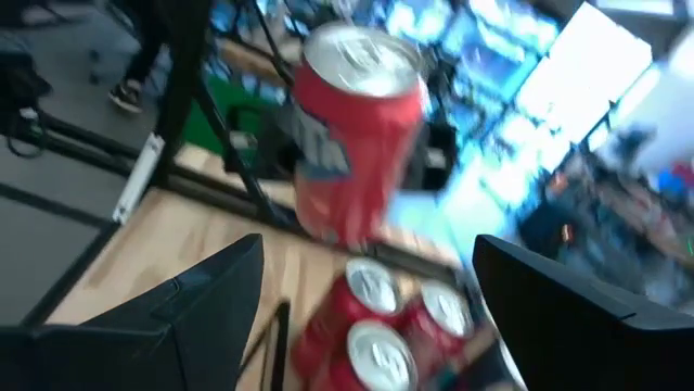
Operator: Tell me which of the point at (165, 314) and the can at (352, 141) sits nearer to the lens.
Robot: the point at (165, 314)
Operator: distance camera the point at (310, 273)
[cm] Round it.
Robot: 67 cm
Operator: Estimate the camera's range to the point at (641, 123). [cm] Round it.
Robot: 357 cm
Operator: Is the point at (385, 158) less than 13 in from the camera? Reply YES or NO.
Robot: YES
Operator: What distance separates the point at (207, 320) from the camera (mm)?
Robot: 69 mm
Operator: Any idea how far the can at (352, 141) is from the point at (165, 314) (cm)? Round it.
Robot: 14 cm
